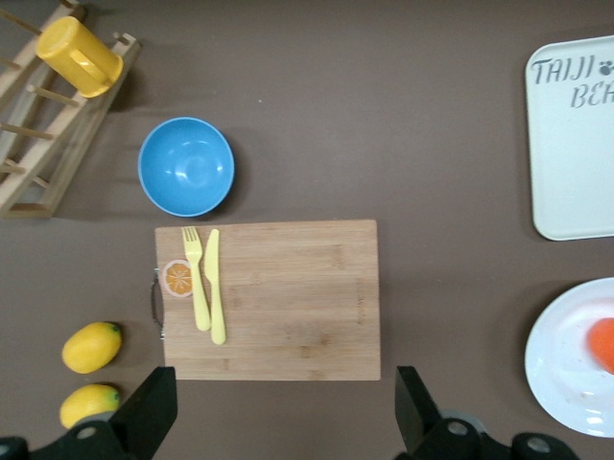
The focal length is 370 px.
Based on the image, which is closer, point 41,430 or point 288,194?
point 288,194

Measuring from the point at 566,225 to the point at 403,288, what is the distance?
0.795 feet

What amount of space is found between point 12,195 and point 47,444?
422 mm

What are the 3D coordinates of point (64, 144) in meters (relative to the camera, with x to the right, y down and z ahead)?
(-0.371, -0.136, 0.557)

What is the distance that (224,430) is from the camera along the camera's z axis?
0.58 meters

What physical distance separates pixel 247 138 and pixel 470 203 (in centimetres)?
33.6

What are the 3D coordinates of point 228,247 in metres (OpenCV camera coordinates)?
(-0.120, 0.020, 0.550)

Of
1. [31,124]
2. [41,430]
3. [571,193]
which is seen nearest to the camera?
[571,193]

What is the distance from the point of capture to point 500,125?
516 millimetres

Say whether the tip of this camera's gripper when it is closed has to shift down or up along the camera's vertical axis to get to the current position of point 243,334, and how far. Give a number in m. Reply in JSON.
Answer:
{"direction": "down", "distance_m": 0.090}

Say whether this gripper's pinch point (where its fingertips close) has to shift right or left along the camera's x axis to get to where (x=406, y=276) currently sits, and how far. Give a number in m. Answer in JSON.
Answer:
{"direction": "right", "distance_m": 0.151}

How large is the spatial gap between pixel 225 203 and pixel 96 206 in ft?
0.69

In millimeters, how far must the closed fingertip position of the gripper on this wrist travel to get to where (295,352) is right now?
406

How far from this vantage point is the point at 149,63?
554 millimetres

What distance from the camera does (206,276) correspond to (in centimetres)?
55.3

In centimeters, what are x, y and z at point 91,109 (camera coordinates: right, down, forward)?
(-32.0, -18.2, 53.9)

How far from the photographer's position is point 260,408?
0.58 meters

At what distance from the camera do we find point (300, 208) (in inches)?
21.64

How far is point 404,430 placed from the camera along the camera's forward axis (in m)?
0.14

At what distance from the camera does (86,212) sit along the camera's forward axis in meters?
0.58

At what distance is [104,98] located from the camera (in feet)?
1.78

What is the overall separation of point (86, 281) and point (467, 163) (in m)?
0.61

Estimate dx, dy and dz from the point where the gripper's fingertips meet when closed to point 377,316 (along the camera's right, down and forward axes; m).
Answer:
(0.108, 0.058, 0.374)

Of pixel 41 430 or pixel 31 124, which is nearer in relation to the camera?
pixel 31 124

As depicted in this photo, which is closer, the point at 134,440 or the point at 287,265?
the point at 134,440

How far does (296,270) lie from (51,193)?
0.40m

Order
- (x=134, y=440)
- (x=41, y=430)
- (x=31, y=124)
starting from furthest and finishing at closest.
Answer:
(x=41, y=430)
(x=31, y=124)
(x=134, y=440)
